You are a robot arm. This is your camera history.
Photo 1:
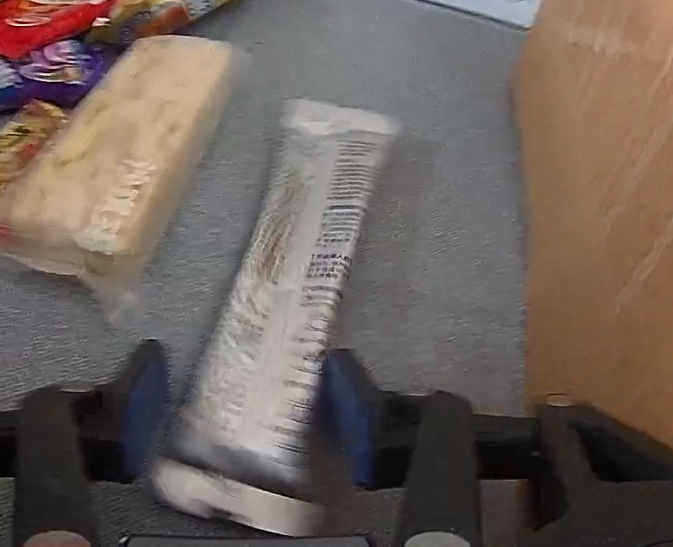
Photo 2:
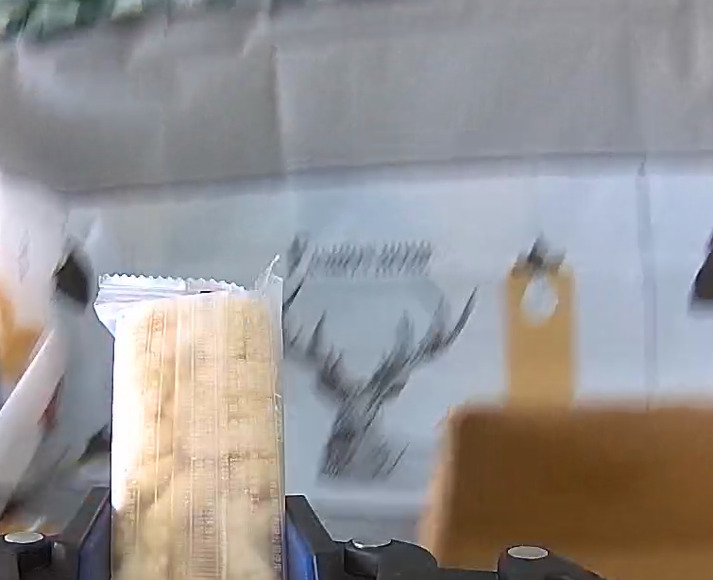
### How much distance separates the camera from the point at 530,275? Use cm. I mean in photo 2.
60.1

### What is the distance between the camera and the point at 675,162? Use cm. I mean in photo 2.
57.6

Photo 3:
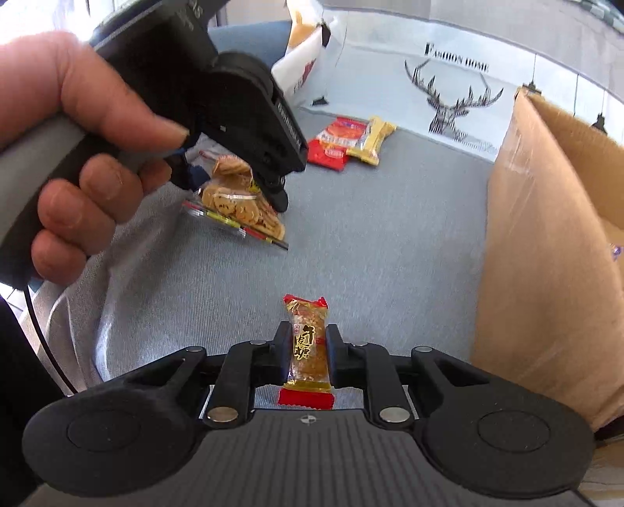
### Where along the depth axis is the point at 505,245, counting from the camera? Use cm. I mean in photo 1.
22.6

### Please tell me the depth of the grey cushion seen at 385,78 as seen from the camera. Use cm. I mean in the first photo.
28.1

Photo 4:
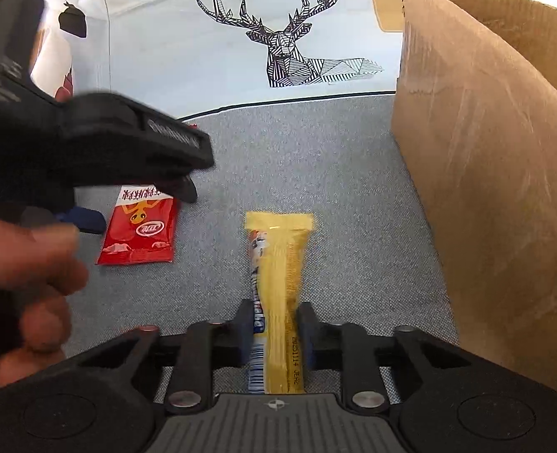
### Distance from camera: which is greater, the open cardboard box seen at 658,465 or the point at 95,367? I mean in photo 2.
point at 95,367

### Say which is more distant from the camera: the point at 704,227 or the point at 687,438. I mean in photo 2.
point at 704,227

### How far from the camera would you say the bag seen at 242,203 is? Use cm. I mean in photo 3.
21.5

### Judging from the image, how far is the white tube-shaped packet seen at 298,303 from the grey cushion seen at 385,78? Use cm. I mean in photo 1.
14.5

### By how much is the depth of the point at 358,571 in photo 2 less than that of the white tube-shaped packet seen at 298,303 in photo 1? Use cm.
8.2

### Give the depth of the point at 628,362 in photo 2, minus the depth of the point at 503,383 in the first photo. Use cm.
39.4

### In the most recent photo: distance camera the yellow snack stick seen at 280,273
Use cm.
14.0

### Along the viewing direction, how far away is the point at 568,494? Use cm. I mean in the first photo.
7.0

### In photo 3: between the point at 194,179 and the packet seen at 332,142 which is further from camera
packet seen at 332,142

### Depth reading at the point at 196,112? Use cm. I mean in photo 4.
29.7

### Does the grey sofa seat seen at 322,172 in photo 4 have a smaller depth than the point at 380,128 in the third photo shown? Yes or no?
yes

